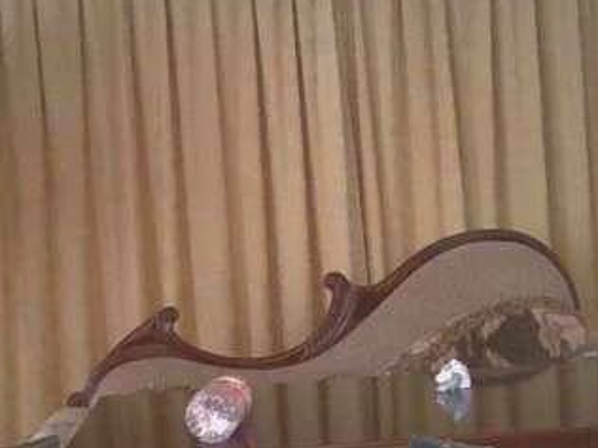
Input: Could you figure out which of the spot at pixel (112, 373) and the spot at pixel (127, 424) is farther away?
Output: The spot at pixel (112, 373).
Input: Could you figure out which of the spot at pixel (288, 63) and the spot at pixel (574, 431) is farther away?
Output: The spot at pixel (288, 63).
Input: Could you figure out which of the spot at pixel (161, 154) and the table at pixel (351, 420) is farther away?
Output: The spot at pixel (161, 154).
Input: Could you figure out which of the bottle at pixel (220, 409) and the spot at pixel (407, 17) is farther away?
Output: The spot at pixel (407, 17).
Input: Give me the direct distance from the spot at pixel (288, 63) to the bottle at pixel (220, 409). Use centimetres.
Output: 231 cm.
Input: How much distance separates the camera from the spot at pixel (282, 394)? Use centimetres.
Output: 111 cm.
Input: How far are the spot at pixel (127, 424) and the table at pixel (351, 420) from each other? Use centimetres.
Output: 31 cm.
